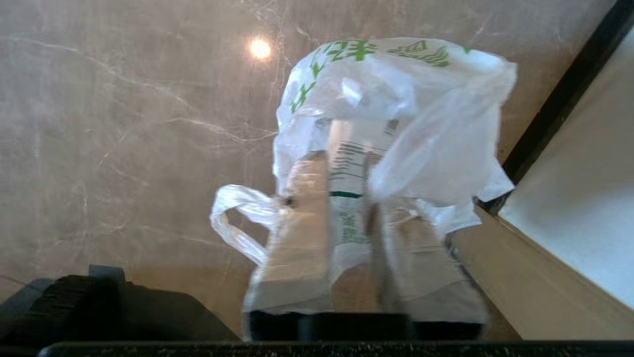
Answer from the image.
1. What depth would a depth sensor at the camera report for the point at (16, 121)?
46.5 centimetres or so.
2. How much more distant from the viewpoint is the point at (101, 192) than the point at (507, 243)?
The point at (101, 192) sits 9.3 centimetres further back.
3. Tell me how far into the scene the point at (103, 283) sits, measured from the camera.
About 49.4 centimetres.
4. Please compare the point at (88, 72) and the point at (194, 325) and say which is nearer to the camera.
The point at (88, 72) is closer to the camera.
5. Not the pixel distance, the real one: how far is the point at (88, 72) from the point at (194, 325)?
Straight line: 43.9 centimetres.
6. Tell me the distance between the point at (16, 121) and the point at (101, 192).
About 15.2 centimetres.
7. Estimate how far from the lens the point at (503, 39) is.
Roughly 45.7 centimetres from the viewpoint.
